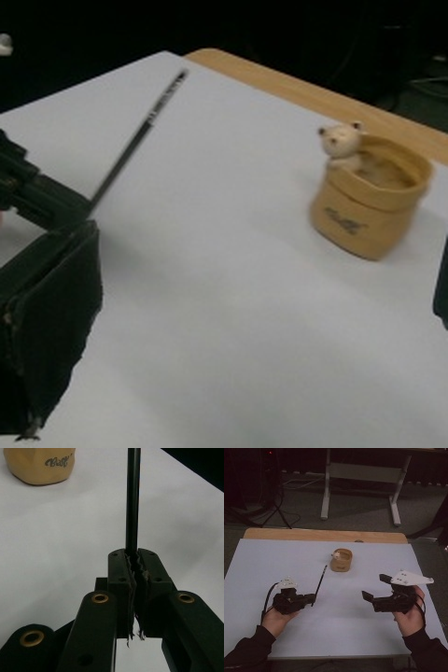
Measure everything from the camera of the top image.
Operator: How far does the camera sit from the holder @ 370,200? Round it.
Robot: 0.29 m
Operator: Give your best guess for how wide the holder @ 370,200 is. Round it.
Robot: 0.07 m
